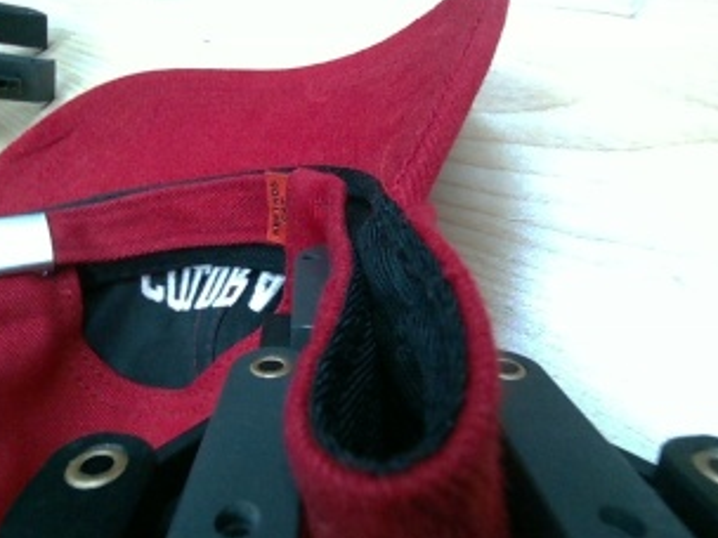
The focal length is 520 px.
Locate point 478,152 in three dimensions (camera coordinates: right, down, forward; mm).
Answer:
(38, -38, 171)

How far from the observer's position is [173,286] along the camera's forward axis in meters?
0.173

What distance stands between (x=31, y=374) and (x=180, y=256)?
2.40 inches

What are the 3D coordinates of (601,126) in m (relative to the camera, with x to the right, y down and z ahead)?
(0.073, -0.044, 0.162)

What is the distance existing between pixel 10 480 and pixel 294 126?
14.8cm

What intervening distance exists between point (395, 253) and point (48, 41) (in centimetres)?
35.4

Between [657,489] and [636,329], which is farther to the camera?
[636,329]

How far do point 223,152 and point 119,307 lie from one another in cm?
7.1

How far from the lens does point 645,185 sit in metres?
0.148

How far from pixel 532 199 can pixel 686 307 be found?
4.9 centimetres

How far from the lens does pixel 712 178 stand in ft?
0.472

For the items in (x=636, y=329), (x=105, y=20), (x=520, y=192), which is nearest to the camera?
(x=636, y=329)

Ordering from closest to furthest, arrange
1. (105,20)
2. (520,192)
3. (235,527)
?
(235,527), (520,192), (105,20)

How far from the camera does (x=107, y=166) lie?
214mm

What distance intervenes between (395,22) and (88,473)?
0.213m

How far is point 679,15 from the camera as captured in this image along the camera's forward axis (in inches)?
6.95

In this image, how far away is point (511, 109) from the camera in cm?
17.6

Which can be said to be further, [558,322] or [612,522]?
[558,322]

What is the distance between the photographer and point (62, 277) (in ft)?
0.558

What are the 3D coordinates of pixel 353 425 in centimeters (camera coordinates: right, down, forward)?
(-0.1, 2.2, 7.1)

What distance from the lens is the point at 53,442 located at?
0.156 m

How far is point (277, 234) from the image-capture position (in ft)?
0.536

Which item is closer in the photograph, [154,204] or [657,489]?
[657,489]
